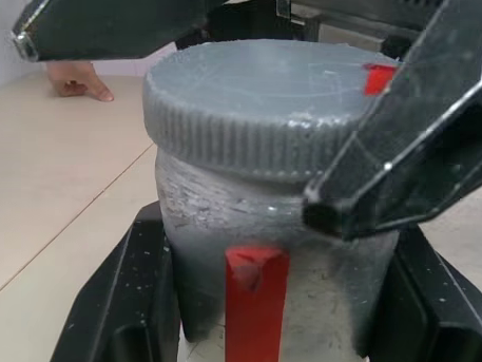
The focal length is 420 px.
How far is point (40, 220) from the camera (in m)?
0.381
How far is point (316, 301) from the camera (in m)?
0.065
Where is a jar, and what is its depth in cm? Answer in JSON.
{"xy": [267, 275], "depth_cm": 6.1}
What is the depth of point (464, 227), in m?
0.332
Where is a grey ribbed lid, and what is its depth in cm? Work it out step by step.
Pixel: (267, 102)
Opposite edges: (143, 100), (359, 118)
Apparent size = sqrt((359 - 143)^2 + (118 - 100)^2) = 217 px
True size: about 3.1 cm
Depth = focal length * true size / apparent size = 420 * 3.1 / 217 = 6.0 cm
